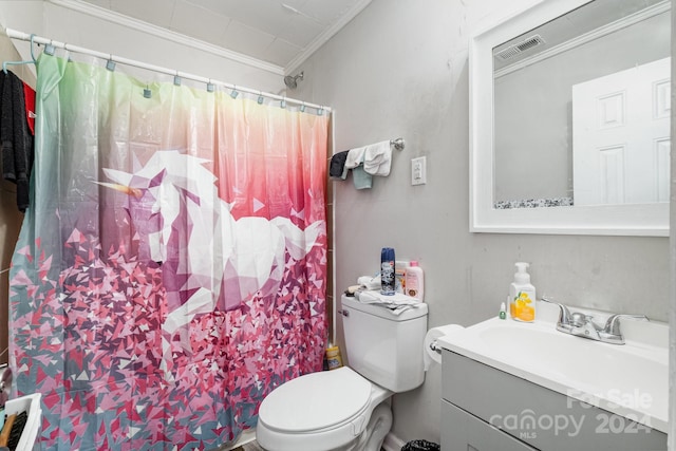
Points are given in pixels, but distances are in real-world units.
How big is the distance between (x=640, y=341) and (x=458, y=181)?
2.35ft

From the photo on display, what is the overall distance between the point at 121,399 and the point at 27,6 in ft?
6.38

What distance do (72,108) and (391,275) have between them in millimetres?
1560

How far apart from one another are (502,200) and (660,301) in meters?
0.49

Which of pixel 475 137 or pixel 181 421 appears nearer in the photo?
pixel 475 137

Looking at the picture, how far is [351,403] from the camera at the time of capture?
3.74 feet

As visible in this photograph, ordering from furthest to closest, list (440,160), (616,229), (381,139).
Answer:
(381,139), (440,160), (616,229)

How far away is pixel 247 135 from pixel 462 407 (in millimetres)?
1528

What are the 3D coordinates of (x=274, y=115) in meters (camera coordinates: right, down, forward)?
(-0.37, -0.64, 1.69)

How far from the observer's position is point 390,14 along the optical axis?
1511mm

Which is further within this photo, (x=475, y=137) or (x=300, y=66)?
(x=300, y=66)

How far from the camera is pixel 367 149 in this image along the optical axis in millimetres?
1529

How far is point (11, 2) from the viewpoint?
1.23 meters

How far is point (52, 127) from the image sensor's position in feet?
3.87

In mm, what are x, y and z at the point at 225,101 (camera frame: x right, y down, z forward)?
(-597, -656, 1534)

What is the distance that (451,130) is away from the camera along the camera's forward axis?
1.22 m

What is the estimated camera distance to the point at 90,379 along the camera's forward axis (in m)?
1.24

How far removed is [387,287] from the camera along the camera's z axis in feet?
4.52

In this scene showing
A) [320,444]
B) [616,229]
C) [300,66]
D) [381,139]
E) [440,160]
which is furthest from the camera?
[300,66]

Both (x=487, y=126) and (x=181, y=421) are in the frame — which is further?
(x=181, y=421)

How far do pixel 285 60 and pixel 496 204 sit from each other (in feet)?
6.56

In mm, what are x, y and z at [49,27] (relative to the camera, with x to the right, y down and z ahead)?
(-1670, -1142, 1672)

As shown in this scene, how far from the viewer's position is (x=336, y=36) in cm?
188
